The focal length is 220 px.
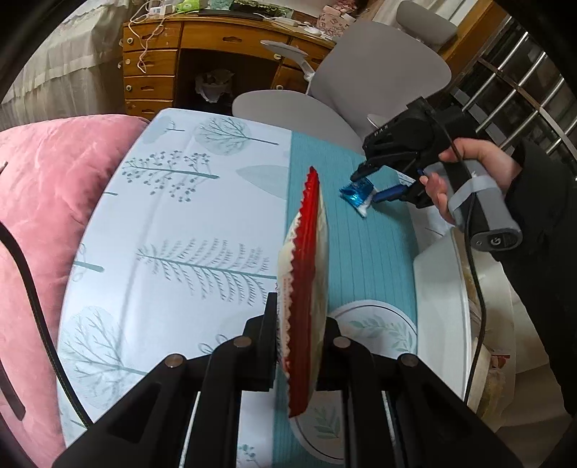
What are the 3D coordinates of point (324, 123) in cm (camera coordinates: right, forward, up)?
(14.5, 74.9, 45.9)

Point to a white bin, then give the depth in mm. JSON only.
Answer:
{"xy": [438, 306], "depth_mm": 221}

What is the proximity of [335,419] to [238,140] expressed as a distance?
36.9 centimetres

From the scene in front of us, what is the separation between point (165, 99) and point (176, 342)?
1.235 m

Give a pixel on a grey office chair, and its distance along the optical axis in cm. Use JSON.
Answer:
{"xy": [361, 83], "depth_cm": 63.6}

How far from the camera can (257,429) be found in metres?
0.146

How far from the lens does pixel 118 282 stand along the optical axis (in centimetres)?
16.4

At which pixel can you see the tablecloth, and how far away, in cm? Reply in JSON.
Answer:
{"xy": [173, 223], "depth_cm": 20.9}

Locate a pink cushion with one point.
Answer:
[47, 202]

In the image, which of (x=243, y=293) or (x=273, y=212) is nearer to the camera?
(x=243, y=293)

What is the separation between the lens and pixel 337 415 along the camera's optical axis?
0.562ft

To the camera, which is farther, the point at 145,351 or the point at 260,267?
the point at 260,267

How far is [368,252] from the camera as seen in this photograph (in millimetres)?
276

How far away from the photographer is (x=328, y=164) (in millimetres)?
331

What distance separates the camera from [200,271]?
198 mm

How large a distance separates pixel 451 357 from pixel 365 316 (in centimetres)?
12.0

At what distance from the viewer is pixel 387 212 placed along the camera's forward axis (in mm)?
327

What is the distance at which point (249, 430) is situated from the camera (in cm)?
14.4

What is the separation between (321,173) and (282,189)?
3.01 inches

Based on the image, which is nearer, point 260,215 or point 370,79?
point 260,215

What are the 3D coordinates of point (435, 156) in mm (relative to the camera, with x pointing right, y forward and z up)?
(144, 167, 84)
